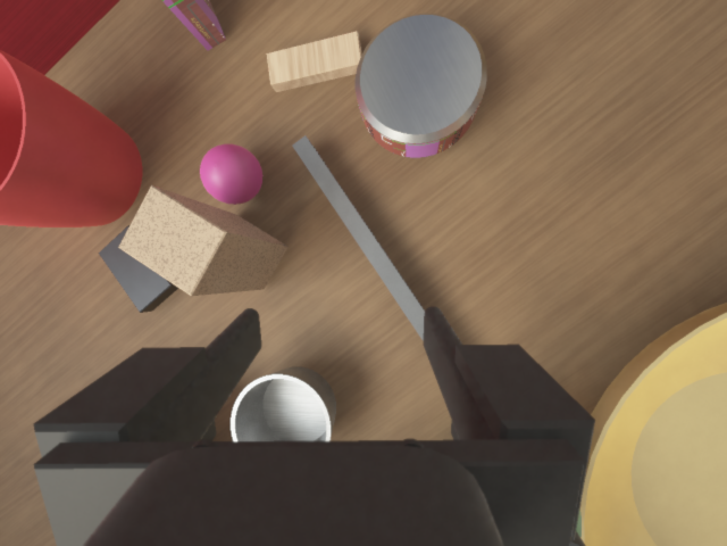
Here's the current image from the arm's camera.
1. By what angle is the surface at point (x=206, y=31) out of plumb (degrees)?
0°
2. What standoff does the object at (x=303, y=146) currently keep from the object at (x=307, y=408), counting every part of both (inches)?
3.0 in
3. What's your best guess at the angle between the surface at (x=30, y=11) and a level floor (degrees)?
90°
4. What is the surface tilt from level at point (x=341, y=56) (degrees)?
0°
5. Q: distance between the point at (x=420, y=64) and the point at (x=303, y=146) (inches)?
3.7 in
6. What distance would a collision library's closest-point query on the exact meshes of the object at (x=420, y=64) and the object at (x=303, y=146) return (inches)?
1.6 in
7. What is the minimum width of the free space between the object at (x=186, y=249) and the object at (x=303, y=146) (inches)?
1.9 in
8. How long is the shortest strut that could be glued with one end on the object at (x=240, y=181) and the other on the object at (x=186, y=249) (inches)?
0.2 in
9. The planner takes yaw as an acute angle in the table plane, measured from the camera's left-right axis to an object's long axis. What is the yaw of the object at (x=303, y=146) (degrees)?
56°
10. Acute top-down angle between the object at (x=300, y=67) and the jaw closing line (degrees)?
8°
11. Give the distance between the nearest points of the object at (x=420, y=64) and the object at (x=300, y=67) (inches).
0.2 in
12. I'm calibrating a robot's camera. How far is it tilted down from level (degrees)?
82°
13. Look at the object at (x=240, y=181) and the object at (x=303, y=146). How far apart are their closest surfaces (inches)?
1.1 in
